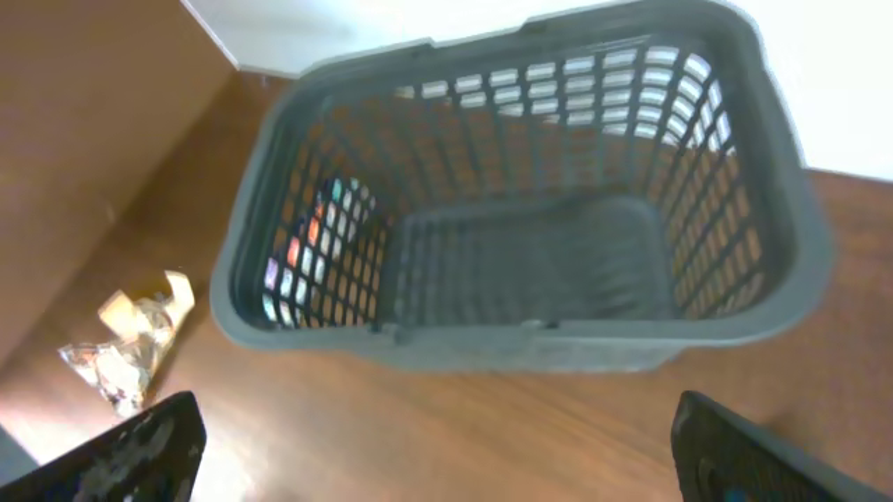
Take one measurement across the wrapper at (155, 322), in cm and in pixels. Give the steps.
True size ≈ 20.4 cm
Edge pixels: (93, 387), (190, 286)
Size in pixels = √((190 - 93)² + (387 - 286)²) = 140 px
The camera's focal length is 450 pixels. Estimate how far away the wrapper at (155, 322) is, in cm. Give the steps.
Depth = focal length × true size / size in pixels = 450 × 20.4 / 140 = 65.6 cm
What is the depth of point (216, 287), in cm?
37.3
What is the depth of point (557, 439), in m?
0.503
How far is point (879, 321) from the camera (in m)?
0.472
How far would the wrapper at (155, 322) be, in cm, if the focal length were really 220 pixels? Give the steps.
Depth = focal length × true size / size in pixels = 220 × 20.4 / 140 = 32.1 cm
